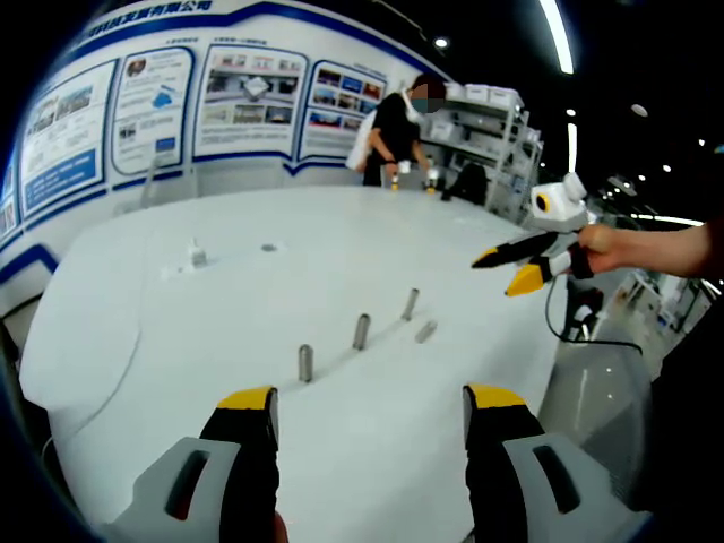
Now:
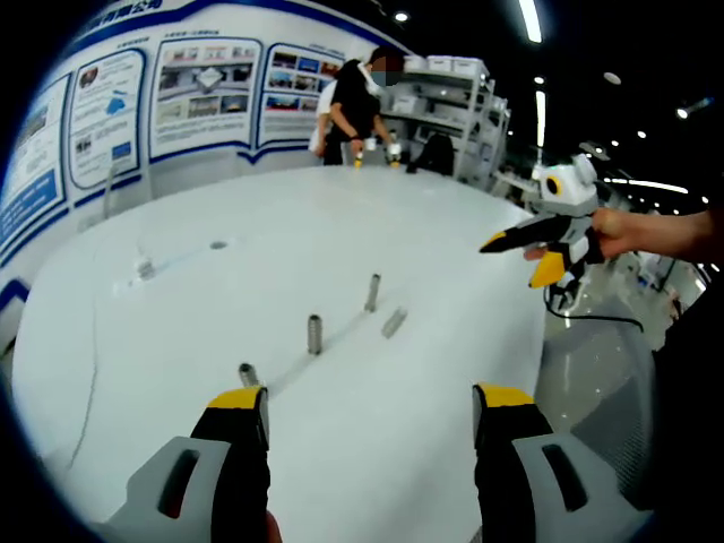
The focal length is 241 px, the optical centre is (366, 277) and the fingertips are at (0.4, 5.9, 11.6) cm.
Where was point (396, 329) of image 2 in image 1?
[427, 337]
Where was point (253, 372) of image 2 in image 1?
[311, 353]
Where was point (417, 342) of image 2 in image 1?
[444, 349]
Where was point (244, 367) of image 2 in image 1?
[304, 347]
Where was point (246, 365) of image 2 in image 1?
[306, 346]
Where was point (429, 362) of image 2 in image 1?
[453, 367]
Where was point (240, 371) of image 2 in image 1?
[300, 351]
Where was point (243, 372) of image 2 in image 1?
[303, 352]
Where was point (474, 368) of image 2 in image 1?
[490, 376]
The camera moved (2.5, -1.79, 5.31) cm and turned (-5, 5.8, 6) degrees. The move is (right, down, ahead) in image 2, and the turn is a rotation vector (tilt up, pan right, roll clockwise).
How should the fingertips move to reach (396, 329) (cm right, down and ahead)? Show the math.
Same point in image 1: (427, 337)
Lens distortion: too large to triangulate
Depth ≈ 31.7 cm
Right of the camera ≈ 4.0 cm
Down from the camera ≈ 7.0 cm
Offset = (right, down, depth) − fingertips = (4.0, 7.0, 31.7) − (0.4, 5.9, 11.6) = (3.6, 1.1, 20.1) cm
Between the fingers? no
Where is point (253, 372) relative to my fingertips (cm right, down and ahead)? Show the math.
Same point in image 1: (311, 353)
Lens distortion: too large to triangulate
Depth ≈ 18.3 cm
Right of the camera ≈ -9.9 cm
Down from the camera ≈ 8.4 cm
Offset = (right, down, depth) − fingertips = (-9.9, 8.4, 18.3) − (0.4, 5.9, 11.6) = (-10.3, 2.5, 6.7) cm
Between the fingers? no
